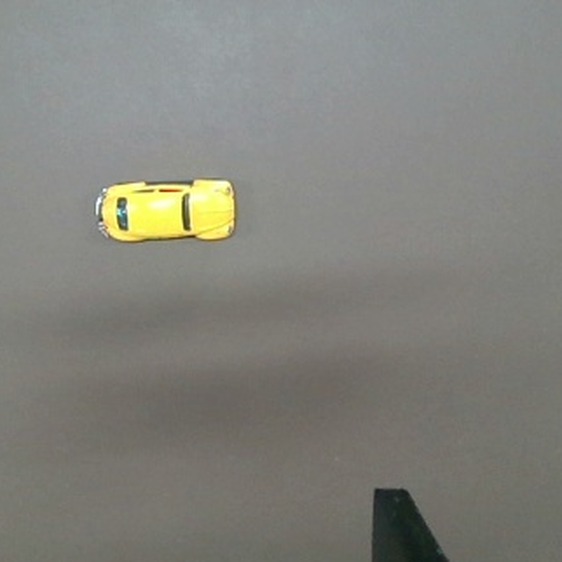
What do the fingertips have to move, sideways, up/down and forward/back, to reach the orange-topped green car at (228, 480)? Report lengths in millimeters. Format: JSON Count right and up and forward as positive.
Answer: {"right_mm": null, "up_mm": null, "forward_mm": null}
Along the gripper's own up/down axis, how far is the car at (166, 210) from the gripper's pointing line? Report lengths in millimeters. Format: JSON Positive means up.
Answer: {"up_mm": 57}
